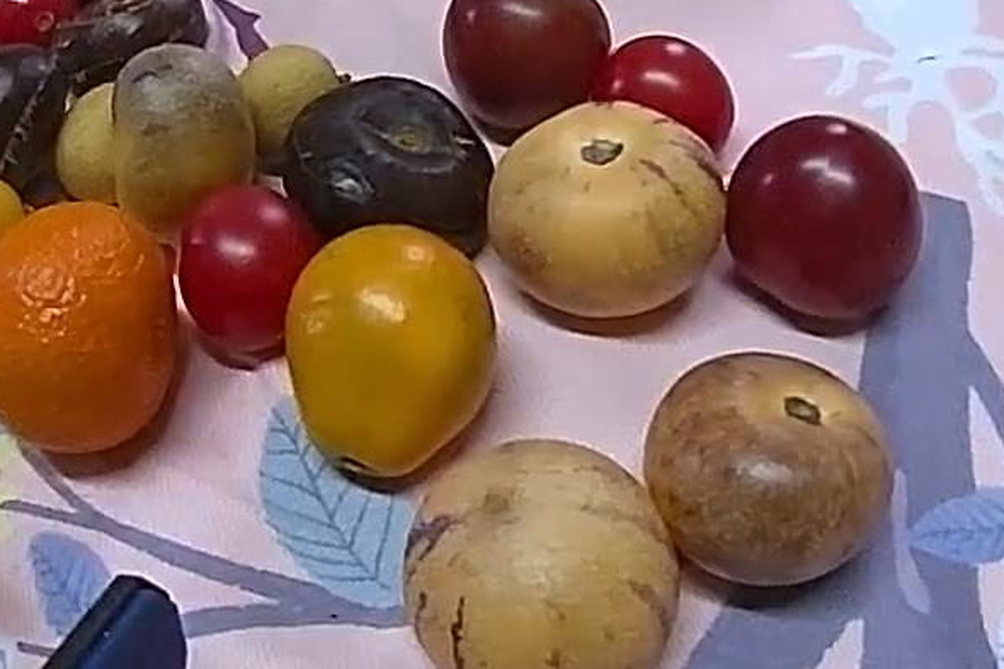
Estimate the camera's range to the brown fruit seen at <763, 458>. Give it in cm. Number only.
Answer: 15.2
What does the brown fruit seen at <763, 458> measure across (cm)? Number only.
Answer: 3.8
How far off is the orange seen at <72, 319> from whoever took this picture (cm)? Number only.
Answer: 15.8
